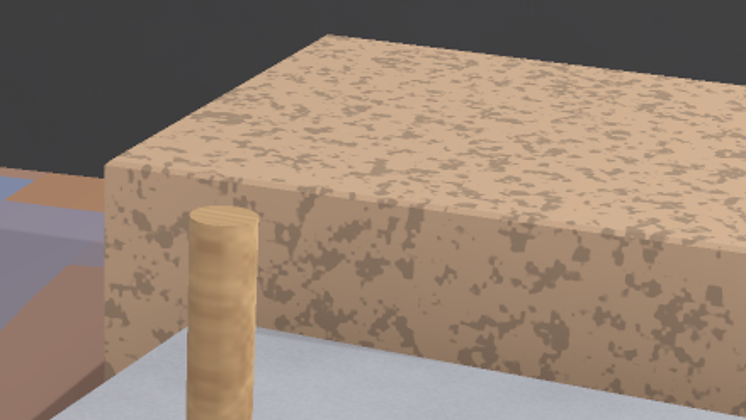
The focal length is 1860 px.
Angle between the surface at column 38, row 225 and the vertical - 90 degrees
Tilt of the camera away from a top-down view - 73 degrees
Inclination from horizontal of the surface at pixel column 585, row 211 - 0 degrees
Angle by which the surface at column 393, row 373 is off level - 0 degrees
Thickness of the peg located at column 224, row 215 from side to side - 8 mm
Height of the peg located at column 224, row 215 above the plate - 42 mm
